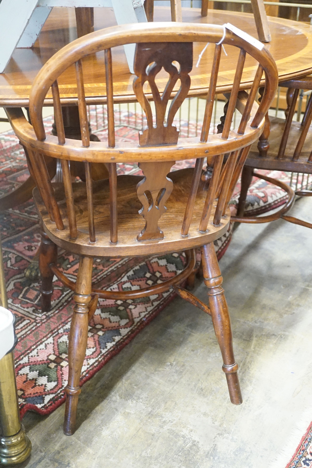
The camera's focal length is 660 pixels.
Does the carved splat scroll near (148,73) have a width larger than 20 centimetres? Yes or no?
No

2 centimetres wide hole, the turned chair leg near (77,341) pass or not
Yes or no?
No

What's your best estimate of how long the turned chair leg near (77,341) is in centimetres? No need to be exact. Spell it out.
Forty-four centimetres

